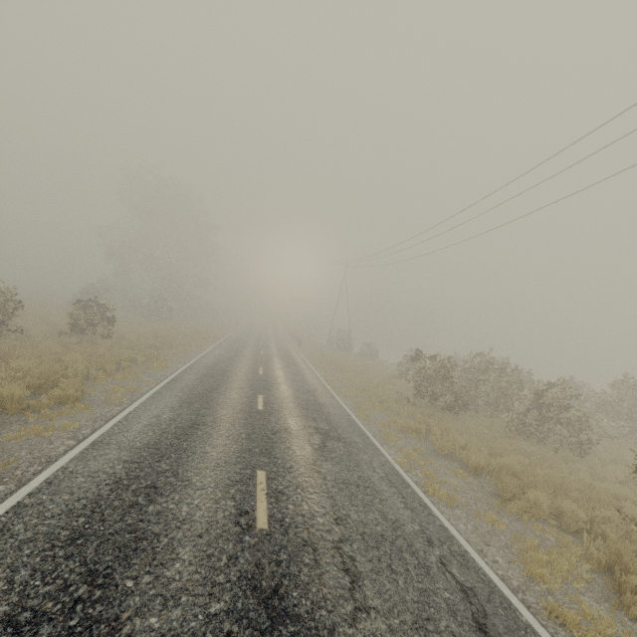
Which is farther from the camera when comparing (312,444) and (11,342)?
(11,342)

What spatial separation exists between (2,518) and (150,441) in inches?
112

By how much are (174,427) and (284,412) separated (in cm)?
372

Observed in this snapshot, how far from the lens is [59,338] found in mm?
15305

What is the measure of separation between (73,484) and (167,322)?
30.9 metres

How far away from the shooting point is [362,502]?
622cm

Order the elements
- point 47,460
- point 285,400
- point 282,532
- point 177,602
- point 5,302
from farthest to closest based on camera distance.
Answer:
point 5,302 > point 285,400 > point 47,460 > point 282,532 > point 177,602

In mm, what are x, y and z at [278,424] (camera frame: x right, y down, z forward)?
(-1205, 3170, 9523)

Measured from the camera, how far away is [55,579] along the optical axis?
11.5 feet

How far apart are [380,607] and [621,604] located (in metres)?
4.38

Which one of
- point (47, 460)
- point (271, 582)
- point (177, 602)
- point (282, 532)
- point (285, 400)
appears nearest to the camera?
point (177, 602)

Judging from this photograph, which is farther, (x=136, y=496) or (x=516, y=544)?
(x=516, y=544)

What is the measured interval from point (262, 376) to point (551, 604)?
12812 millimetres

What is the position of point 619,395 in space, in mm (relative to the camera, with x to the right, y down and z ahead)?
(16691, 4276, 17656)

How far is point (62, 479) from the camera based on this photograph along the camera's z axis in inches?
209

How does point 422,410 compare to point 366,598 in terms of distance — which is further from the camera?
point 422,410

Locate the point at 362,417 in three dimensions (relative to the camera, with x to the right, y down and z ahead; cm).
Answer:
(180, 402, 1293)

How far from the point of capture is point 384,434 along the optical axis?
10.9 m

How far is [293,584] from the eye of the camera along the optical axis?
156 inches

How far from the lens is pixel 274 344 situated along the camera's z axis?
31984 mm

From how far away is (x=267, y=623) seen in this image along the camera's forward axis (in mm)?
3408
